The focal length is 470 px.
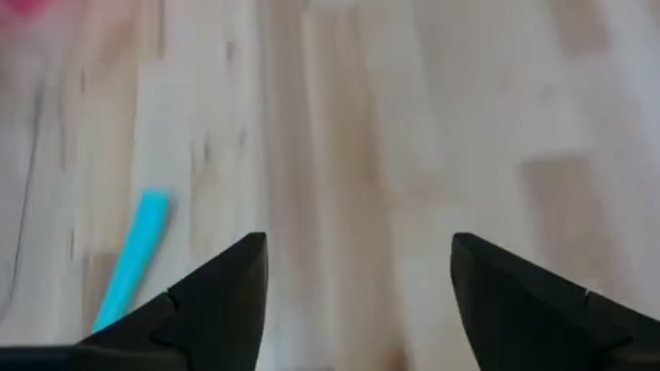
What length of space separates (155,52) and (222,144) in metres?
0.101

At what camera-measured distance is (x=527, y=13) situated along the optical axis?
1.135ft

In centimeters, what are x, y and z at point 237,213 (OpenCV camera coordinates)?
(-6.2, 1.8, 31.0)

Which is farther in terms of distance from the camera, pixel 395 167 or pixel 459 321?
pixel 395 167

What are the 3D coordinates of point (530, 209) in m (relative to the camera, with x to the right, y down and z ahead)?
(0.125, 0.015, 0.297)

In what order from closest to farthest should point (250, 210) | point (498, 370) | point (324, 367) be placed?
point (498, 370) → point (324, 367) → point (250, 210)

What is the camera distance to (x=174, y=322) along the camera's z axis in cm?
6.5

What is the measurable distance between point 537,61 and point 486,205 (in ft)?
0.378

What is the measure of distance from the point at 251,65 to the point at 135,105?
0.091 m

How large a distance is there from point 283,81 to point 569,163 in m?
0.201

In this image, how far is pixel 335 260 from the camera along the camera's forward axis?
29.5 centimetres

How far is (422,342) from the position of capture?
0.901 feet

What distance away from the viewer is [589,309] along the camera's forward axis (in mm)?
70

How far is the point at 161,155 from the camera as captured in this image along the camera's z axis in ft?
1.077

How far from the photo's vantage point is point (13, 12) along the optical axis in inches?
14.55

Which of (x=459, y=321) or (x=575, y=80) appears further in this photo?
(x=575, y=80)

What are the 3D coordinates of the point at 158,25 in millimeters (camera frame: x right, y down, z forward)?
(-137, -129, 368)

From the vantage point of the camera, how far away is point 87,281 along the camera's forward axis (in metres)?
0.301

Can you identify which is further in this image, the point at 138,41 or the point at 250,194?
the point at 138,41

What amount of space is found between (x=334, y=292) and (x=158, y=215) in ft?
0.403

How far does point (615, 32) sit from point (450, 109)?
134mm

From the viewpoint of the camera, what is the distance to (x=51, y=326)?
292 mm

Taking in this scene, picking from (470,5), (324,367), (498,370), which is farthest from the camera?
(470,5)
